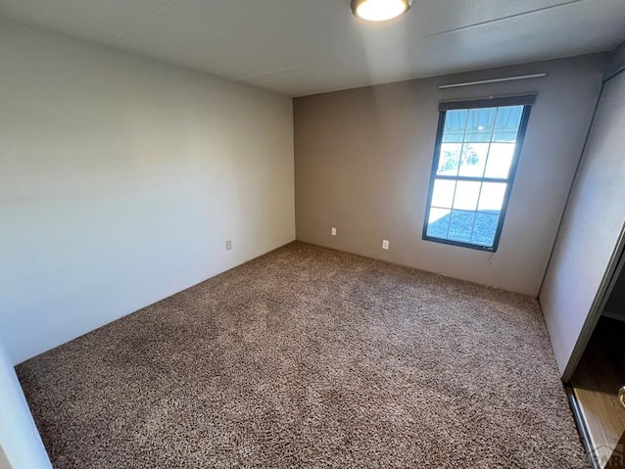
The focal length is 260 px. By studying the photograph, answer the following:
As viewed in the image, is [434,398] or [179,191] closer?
[434,398]

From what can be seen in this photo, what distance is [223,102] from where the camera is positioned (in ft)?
9.45

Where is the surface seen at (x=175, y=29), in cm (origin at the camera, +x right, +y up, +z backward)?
(-89, 134, -172)

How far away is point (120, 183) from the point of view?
2.25 m

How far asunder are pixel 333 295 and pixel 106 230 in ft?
7.09

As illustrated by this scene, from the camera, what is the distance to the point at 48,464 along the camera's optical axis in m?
1.22

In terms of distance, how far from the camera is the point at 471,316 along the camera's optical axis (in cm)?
245

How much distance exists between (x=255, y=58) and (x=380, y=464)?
2884 millimetres

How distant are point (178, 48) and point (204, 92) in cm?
66

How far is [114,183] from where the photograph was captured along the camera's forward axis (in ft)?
7.27

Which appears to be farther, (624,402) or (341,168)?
(341,168)

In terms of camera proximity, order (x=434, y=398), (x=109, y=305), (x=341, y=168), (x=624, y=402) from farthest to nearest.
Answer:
1. (x=341, y=168)
2. (x=109, y=305)
3. (x=434, y=398)
4. (x=624, y=402)

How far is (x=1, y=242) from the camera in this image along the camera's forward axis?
175cm

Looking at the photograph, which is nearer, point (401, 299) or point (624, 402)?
point (624, 402)

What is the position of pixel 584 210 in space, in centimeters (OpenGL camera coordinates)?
(208, 19, -202)

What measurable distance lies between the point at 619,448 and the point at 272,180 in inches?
141

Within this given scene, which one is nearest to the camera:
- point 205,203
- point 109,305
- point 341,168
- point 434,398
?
point 434,398

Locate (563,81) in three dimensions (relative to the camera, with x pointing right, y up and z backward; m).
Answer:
(2.11, 1.29, -2.22)

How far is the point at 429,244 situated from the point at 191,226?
277 cm

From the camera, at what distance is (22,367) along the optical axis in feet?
6.20

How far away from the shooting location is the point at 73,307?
2151 mm

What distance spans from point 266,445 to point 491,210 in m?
2.90

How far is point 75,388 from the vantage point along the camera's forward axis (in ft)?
5.68
